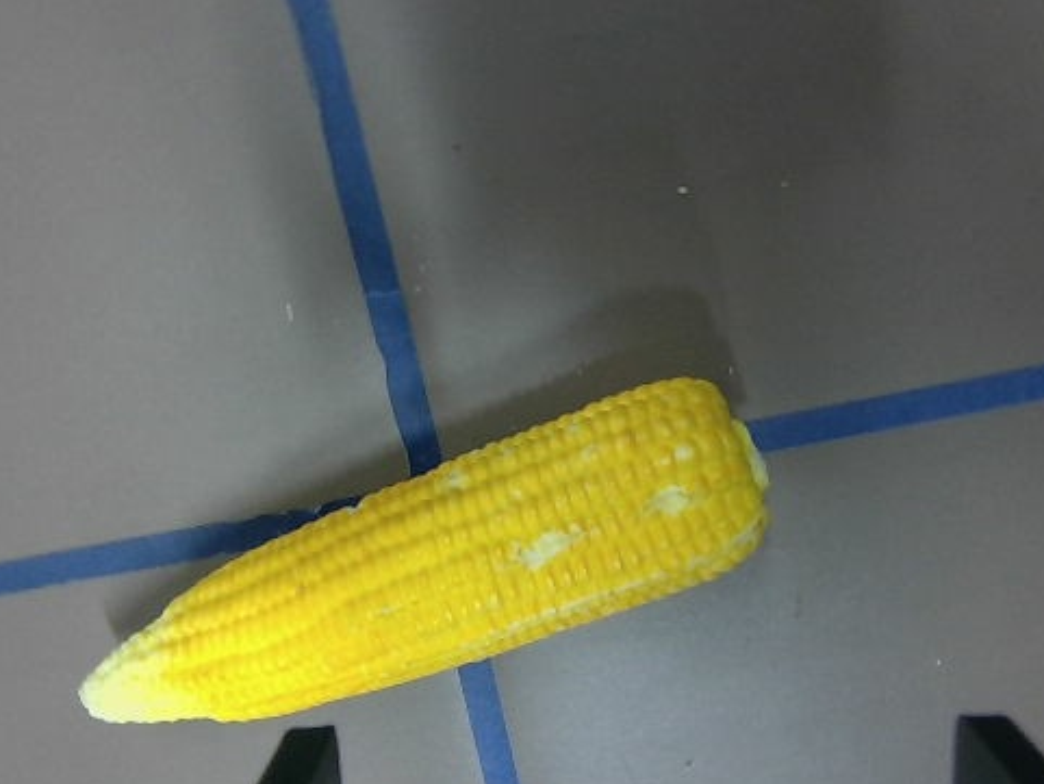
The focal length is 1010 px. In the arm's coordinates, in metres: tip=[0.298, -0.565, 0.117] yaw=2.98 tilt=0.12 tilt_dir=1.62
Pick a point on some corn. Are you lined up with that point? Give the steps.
Corn: pixel (621, 502)
Going straight down, the gripper lands at: (608, 555)
Error right in the image ≈ 0.003 m
Error up in the image ≈ 0.013 m
Image right, in the arm's axes = (cos(yaw), sin(yaw)) = (cos(2.98), sin(2.98)) = (-0.987, 0.161)
Image up, in the arm's axes = (-sin(yaw), cos(yaw)) = (-0.161, -0.987)
Move = error right × image right + error up × image up = 0.003 × (-0.987, 0.161) + 0.013 × (-0.161, -0.987) = (-0.005, -0.012) m
Goal = tip + move = (0.298, -0.565) + (-0.005, -0.012) = (0.293, -0.577) m
Length of the move = √((-0.005)² + (-0.012)²) = 0.013 m
Lined up (within 0.02 m)? 0.013 < 0.02, so yes
